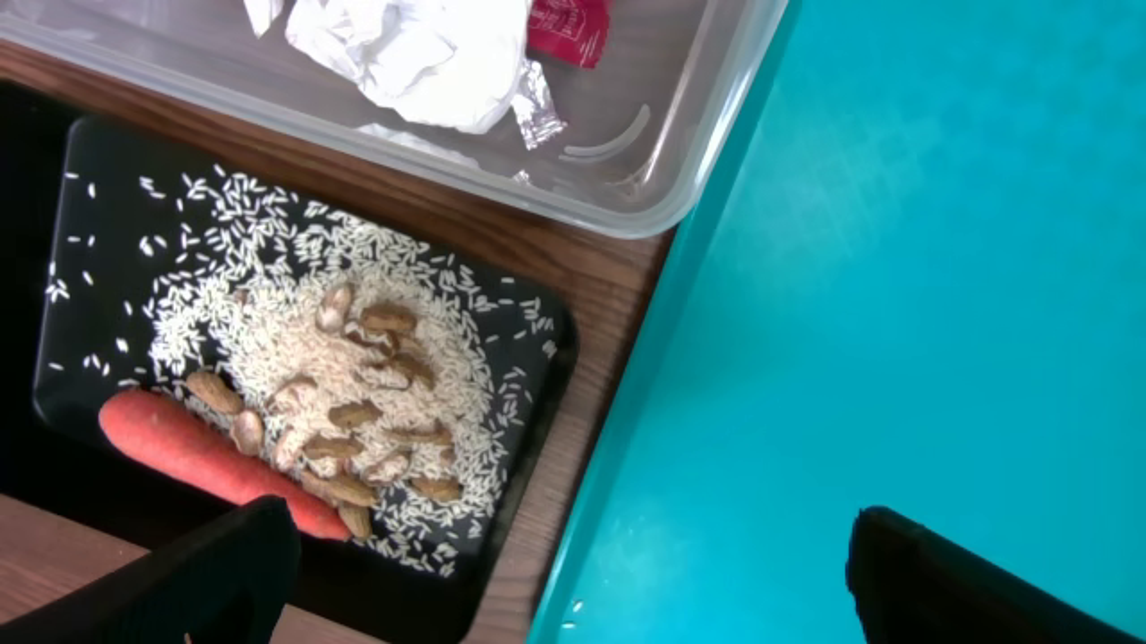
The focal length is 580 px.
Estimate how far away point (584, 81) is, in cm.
24.2
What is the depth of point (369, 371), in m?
0.270
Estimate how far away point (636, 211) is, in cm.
24.4
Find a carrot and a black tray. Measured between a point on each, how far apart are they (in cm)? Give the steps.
Carrot: pixel (153, 430), depth ≈ 27.8 cm
Black tray: pixel (396, 601), depth ≈ 29.5 cm
Gap across the image ≈ 14.5 cm
Depth gap = 29.5 − 27.8 = 1.7 cm
Total distance = √(gap across the image² + depth gap²) = √(14.5² + 1.7²) = 14.6 cm
